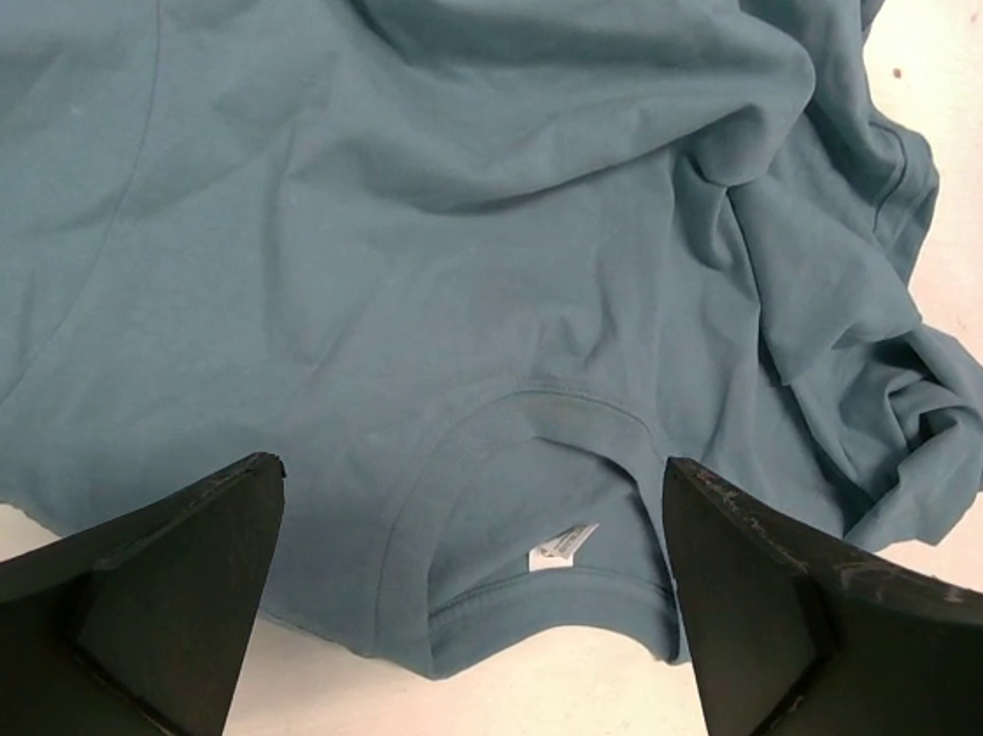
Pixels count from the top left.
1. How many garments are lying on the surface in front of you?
There is one garment.
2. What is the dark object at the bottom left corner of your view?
A gripper finger
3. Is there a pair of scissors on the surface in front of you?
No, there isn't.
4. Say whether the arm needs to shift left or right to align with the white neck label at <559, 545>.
Right.
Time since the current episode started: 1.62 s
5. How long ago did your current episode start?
1.62 s ago
